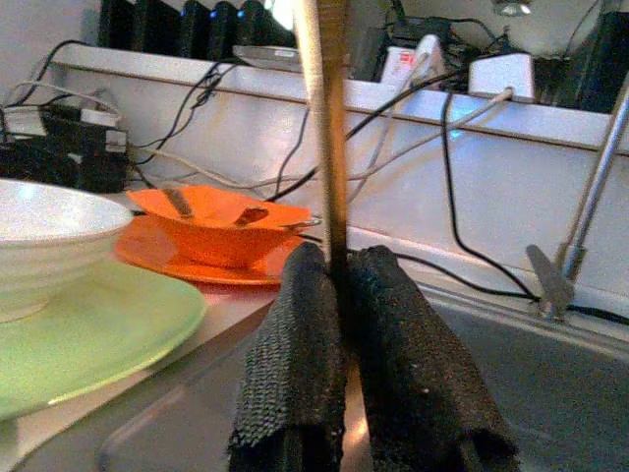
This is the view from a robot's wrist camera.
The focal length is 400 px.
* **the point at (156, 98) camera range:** 697 millimeters
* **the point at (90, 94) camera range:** 754 millimeters
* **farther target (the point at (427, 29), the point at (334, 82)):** the point at (427, 29)
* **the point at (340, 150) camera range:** 73 millimeters
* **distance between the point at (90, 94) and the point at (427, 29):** 626 millimeters
